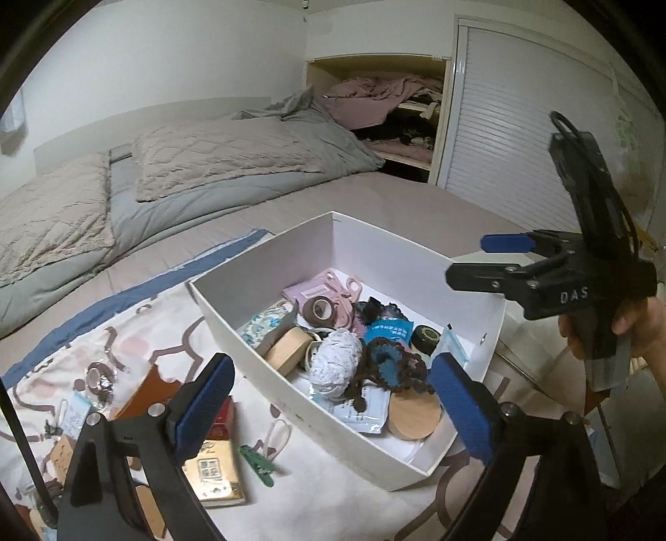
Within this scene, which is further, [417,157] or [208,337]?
[417,157]

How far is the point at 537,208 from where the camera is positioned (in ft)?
2.374

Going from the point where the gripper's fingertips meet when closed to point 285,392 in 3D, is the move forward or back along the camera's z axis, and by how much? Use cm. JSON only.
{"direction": "forward", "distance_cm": 6.7}

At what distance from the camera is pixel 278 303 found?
15.79 inches

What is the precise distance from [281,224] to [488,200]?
0.821m

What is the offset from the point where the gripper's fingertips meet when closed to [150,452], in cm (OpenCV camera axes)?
(-5.1, 1.3, -8.3)

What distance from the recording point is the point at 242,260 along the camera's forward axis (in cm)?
31.9

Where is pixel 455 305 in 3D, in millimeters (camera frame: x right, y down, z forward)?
(184, 29, 346)

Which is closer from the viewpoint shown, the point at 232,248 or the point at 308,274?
the point at 308,274

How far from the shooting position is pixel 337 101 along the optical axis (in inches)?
41.78

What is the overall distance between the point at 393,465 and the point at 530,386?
0.290m

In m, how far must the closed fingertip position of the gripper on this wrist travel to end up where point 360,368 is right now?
0.151

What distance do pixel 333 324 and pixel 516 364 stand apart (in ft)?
1.009

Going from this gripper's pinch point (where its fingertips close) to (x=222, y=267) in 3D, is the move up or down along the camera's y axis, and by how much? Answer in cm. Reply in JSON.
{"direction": "up", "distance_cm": 5.7}

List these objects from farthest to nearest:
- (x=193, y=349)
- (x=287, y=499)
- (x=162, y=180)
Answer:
(x=162, y=180) → (x=193, y=349) → (x=287, y=499)

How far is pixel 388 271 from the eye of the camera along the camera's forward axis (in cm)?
40.5

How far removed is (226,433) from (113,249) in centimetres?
58.8

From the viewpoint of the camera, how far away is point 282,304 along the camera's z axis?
0.402 meters

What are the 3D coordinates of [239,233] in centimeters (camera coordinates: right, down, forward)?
(-23.1, -13.4, 61.8)

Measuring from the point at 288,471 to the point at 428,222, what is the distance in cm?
73.6

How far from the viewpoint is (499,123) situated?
67.0 centimetres

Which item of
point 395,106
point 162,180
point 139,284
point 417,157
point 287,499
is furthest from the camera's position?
point 417,157

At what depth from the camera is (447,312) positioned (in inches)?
14.19

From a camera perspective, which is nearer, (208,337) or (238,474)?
(238,474)

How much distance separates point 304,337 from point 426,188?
90.9cm

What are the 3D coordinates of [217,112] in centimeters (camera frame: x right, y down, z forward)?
(-50.5, -77.3, 87.3)

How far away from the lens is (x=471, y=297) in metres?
0.319
